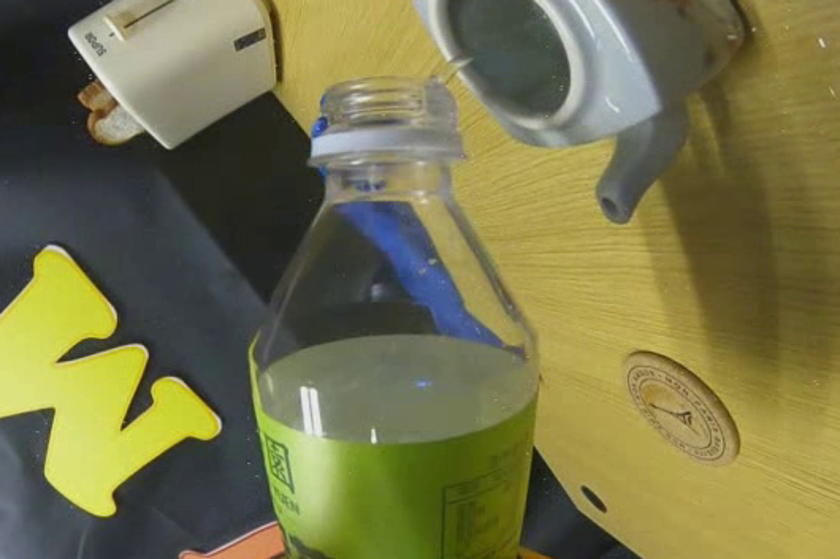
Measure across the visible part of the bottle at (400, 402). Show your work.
Physical size ≈ 5.1 cm
Endpoints: (257, 415), (535, 390)
Apparent size = √((535 - 257)² + (415 - 390)²) = 279 px
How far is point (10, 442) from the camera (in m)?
0.567
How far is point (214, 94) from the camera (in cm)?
40.8
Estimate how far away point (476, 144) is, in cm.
28.0
